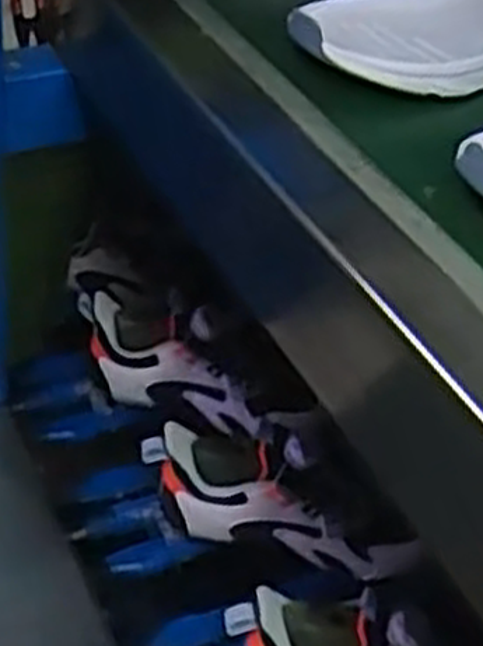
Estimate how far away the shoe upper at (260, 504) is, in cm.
79.0
